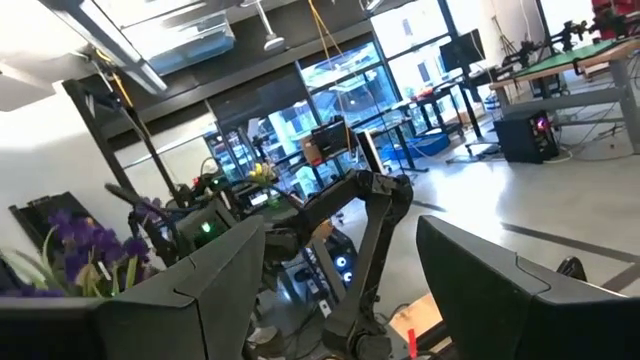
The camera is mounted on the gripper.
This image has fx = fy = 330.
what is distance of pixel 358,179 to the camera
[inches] 21.6 in.
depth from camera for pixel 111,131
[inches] 146.6 in.
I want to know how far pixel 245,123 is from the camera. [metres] 4.437 m.
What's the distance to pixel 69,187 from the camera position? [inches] 139.1 in.
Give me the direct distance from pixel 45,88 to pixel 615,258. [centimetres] 513.0 cm.
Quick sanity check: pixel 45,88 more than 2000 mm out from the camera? Yes.
